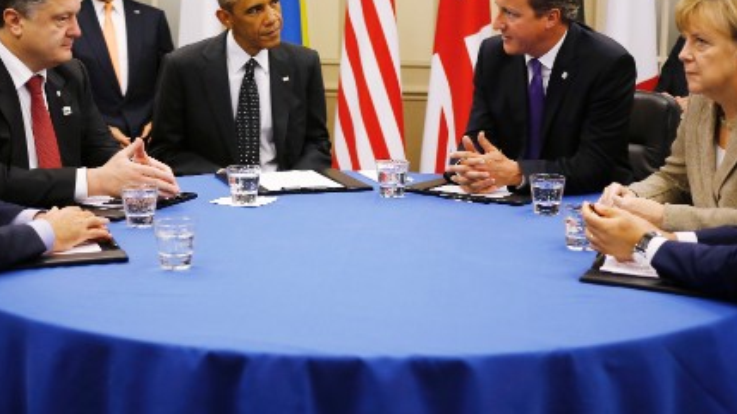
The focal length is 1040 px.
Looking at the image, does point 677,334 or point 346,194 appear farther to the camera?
point 346,194

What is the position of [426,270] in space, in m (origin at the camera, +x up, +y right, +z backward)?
(-0.13, 0.12, -2.19)

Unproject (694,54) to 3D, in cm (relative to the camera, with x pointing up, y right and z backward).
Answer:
(40, 85, -270)

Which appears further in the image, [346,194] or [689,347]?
[346,194]

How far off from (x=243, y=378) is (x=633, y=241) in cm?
96

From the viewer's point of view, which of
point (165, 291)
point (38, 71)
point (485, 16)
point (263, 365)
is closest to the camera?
point (263, 365)

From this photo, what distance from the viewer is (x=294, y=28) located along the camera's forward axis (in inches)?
226

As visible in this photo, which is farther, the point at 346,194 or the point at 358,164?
the point at 358,164

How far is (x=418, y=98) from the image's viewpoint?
21.8 feet

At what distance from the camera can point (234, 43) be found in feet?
13.7

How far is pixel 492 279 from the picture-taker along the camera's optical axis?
6.96ft

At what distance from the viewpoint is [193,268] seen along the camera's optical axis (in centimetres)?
219

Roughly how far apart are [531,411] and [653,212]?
1.11m

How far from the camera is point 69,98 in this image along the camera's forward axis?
3.44 metres

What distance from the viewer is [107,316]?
6.00 ft

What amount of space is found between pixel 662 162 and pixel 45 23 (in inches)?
85.3

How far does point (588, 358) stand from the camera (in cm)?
167

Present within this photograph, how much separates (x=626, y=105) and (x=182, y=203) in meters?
1.51

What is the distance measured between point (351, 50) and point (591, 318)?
419 cm

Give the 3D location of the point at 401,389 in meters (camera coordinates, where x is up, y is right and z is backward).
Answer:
(-0.28, 0.05, -1.60)

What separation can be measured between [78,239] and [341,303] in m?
0.75

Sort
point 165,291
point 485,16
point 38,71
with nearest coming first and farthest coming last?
point 165,291
point 38,71
point 485,16

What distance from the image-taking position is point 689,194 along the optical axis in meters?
3.12
